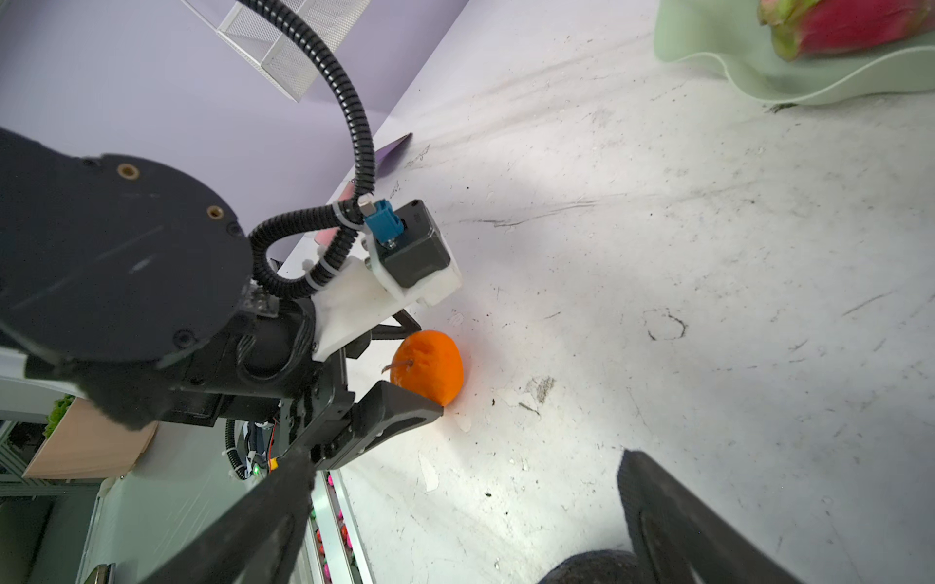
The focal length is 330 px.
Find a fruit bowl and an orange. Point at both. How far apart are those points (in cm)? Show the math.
Fruit bowl: at (712, 33), depth ~ 22.9 cm
Orange: at (426, 370), depth ~ 24.6 cm
Difference in the image plane ~ 30.2 cm
Depth difference = 24.6 - 22.9 = 1.7 cm
Total distance = sqrt(difference in the image plane**2 + depth difference**2) = sqrt(30.2**2 + 1.7**2) = 30.2 cm
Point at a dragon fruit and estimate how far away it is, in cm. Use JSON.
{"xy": [816, 27], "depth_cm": 17.5}
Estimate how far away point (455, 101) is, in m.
0.466
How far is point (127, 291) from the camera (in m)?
0.092
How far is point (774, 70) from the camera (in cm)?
22.2
